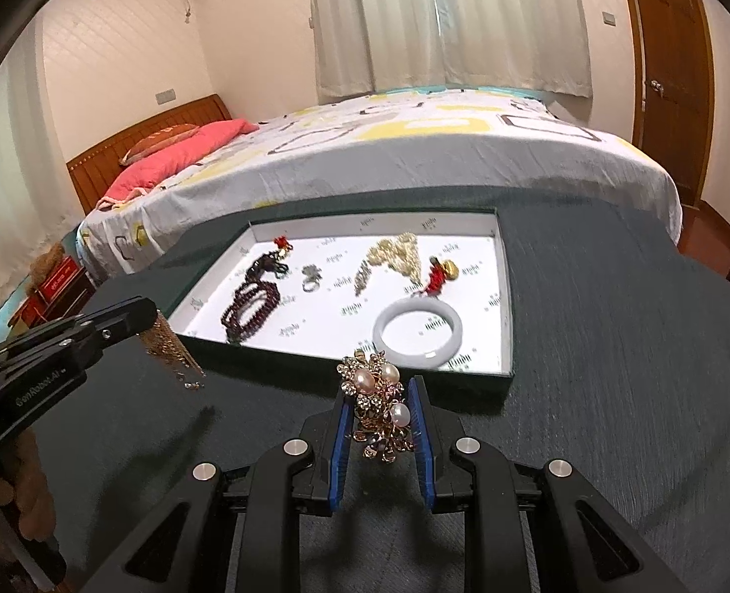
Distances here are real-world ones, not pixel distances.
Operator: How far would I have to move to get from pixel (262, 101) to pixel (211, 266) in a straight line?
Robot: Approximately 204.2 centimetres
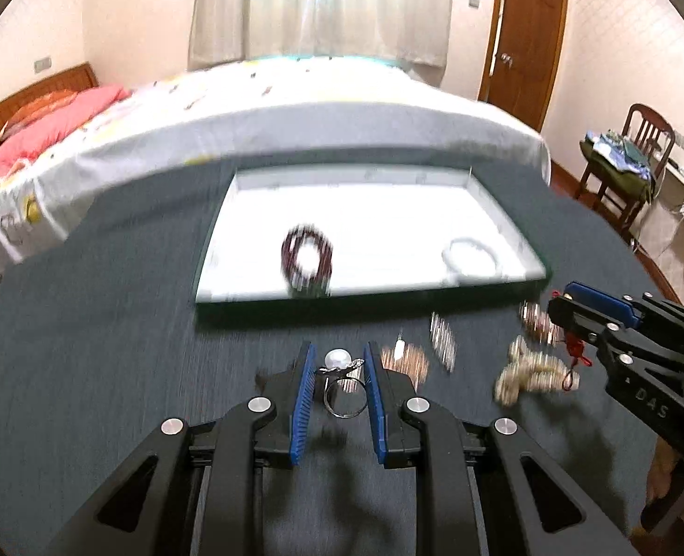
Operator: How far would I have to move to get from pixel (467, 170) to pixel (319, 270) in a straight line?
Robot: Approximately 27.2 centimetres
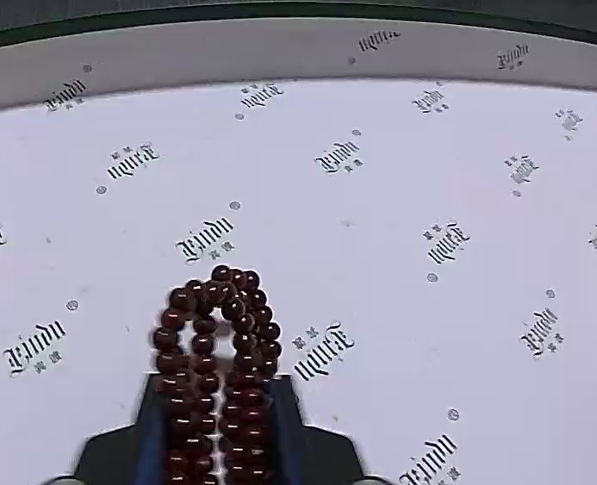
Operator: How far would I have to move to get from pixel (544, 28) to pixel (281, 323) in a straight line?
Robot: Approximately 19.2 centimetres
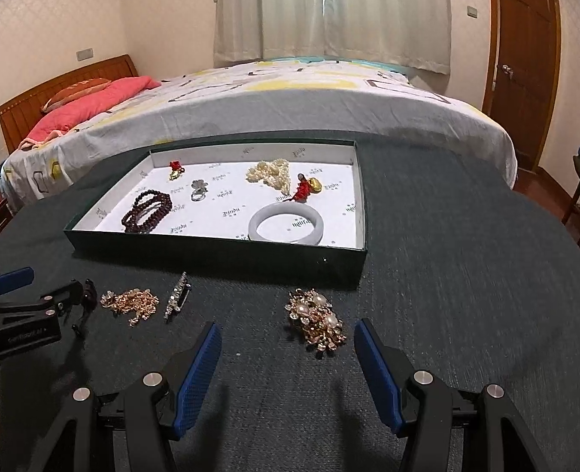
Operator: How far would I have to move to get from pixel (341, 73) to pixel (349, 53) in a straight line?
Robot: Approximately 88.8 centimetres
